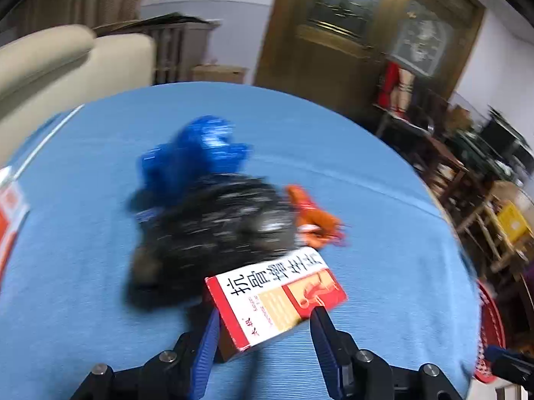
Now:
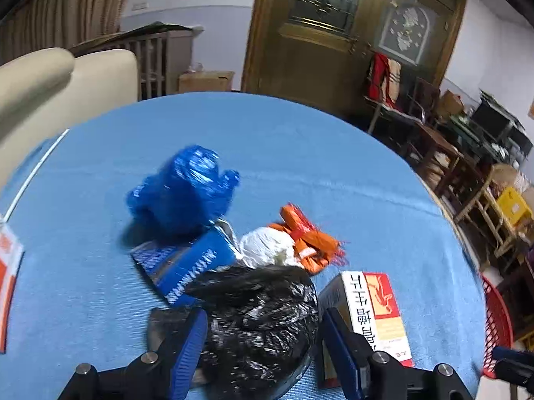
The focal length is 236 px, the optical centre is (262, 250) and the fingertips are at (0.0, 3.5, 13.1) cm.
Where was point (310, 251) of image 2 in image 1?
[312, 227]
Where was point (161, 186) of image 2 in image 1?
[173, 150]
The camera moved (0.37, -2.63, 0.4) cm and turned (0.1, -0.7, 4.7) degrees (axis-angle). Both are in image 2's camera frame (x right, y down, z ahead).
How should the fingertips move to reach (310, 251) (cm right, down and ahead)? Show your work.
In image 1: (312, 227)
Lens distortion: small
Without the rotation = (312, 227) rotated by (-0.1, 0.7, -4.7) degrees = (313, 223)
Disparity in y = 223 - 251 = -28 px
Pixels from centre = 223 - 250 = -27 px
Depth = (focal length * move down - pixels from centre * move ahead) / disparity = (236 * (-2.63) - (-27) * 0.4) / (-28) = (-620.68 - (-10.8)) / (-28) = -609.88 / (-28) = 21.8 cm
Right of the camera = (x - centre x) * depth / focal length = (310 - 262) * 21.8 / 236 = 4.4 cm
Down from the camera = (y - centre y) * depth / focal length = (251 - 250) * 21.8 / 236 = 0.1 cm
Offset = (right, down, depth) - fingertips = (4.4, 0.1, 21.8) - (0.0, 3.5, 13.1) = (4.4, -3.4, 8.7) cm
Between the fingers? no
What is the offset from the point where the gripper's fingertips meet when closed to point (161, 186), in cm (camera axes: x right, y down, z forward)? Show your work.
In image 1: (173, 150)
Lens distortion: too large to triangulate
Estimated depth ≈ 17.1 cm
Right of the camera ≈ -8.1 cm
Down from the camera ≈ -5.1 cm
Offset = (right, down, depth) - fingertips = (-8.1, -5.1, 17.1) - (0.0, 3.5, 13.1) = (-8.1, -8.6, 4.0) cm
Between the fingers? no
